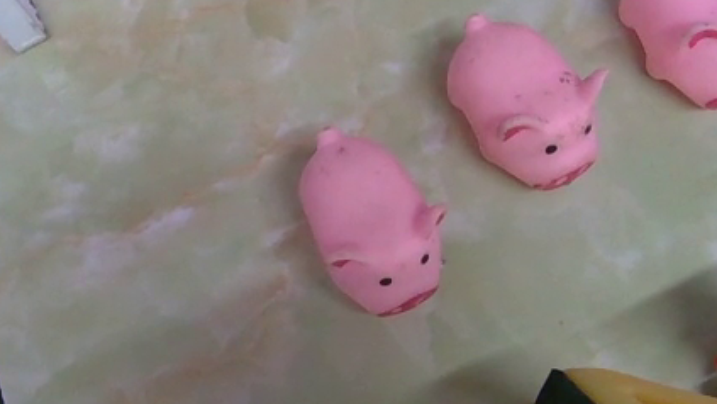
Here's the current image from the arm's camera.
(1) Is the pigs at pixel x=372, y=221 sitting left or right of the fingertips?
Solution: right
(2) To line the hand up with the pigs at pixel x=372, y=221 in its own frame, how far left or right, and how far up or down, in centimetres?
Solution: 2.4cm right, 2.3cm down
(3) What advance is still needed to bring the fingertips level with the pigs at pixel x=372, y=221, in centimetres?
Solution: 6.7cm
